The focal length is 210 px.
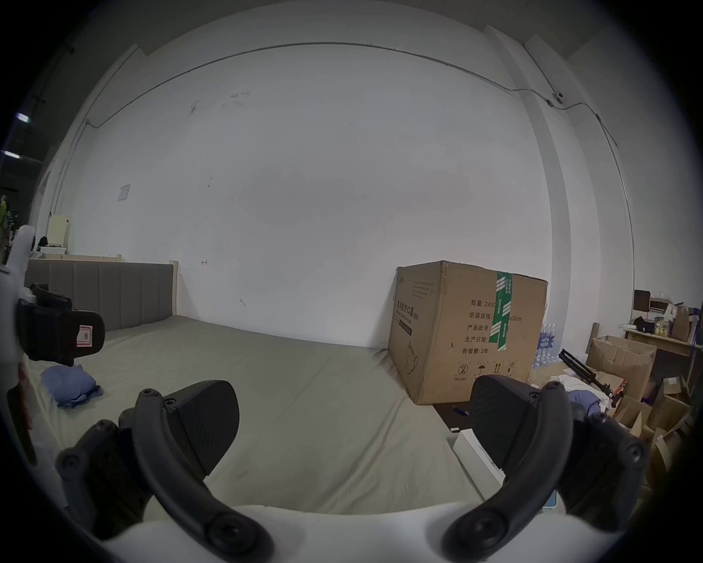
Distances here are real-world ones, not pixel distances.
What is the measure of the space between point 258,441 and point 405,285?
0.89 metres

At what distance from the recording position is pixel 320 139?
1.19 m

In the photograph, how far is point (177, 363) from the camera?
0.57 metres

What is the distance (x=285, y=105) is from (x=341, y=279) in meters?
1.40

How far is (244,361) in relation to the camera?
0.76 metres

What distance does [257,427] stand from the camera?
408mm

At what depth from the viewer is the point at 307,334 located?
1210 mm

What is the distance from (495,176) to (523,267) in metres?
0.74

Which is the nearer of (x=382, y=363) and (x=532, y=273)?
(x=382, y=363)

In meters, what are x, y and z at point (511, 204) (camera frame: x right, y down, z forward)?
(1.260, -0.609, 1.250)

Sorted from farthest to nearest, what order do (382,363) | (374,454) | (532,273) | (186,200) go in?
1. (532,273)
2. (186,200)
3. (382,363)
4. (374,454)

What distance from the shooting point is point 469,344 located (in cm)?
60.8

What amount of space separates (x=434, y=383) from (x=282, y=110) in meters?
1.90

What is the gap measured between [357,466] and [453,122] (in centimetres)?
204.4

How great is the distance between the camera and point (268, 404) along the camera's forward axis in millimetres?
517

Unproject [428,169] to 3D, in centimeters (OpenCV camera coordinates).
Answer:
(51.9, -75.6, 121.4)

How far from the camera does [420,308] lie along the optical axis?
76.4 centimetres

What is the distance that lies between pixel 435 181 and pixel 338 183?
25.28 inches

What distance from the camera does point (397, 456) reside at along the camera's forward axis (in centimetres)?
36.9

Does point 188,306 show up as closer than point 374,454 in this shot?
No

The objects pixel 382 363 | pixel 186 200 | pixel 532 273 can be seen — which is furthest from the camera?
pixel 532 273

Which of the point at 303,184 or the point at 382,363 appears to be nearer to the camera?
the point at 382,363

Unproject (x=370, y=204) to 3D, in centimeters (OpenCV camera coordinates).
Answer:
(11.9, -46.9, 120.9)
